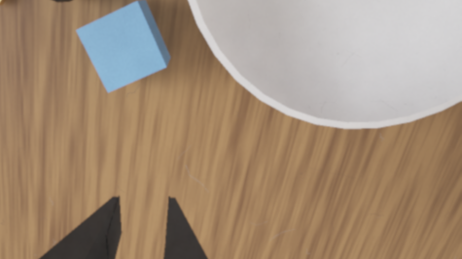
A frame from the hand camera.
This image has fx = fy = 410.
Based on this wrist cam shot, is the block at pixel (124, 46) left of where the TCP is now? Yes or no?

Yes.

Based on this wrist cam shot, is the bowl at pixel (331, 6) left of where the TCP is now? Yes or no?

No.

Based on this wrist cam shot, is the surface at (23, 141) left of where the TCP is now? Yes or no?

Yes.

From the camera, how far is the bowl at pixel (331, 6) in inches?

About 8.4 inches.

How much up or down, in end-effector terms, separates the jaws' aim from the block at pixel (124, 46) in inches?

Up: 2.3 inches.

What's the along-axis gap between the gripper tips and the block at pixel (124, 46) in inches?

About 2.3 inches.

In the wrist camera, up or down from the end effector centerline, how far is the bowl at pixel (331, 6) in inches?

Up: 3.0 inches.

